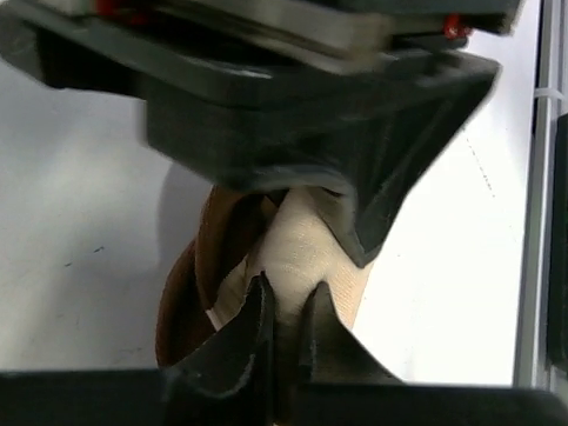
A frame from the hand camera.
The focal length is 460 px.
does the camera sit more than 8.2cm from the beige sock near <308, 244>

yes

What's the depth of point <12, 201> in this frame (cm)? Reply in plain English.

From the viewpoint of this photo, point <12, 201> is 14.2cm away.

Point <7, 85> is it farther from camera than point <181, 2>?

yes

Is point <68, 131> in excess of 20cm from the lens?

no

how far away is point <416, 178> from the camera in this shot
Answer in cm. Reply in plain English.

The distance from the camera to point <416, 178> is 14.4cm.

